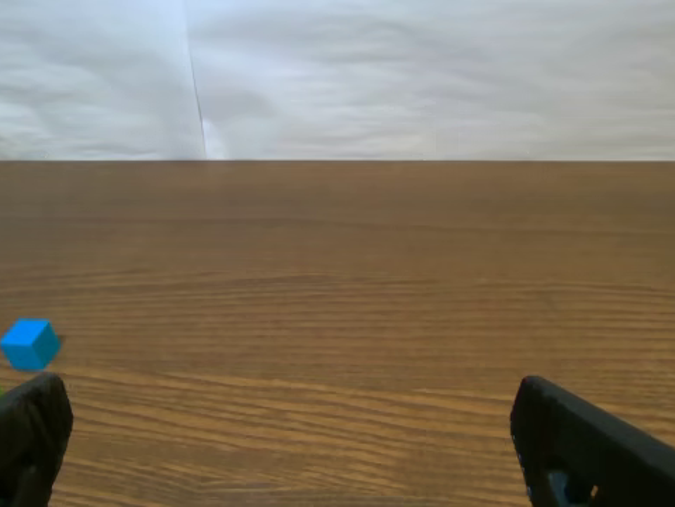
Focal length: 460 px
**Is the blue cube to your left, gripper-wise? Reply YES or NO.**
YES.

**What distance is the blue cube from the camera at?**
Roughly 33.1 centimeters.

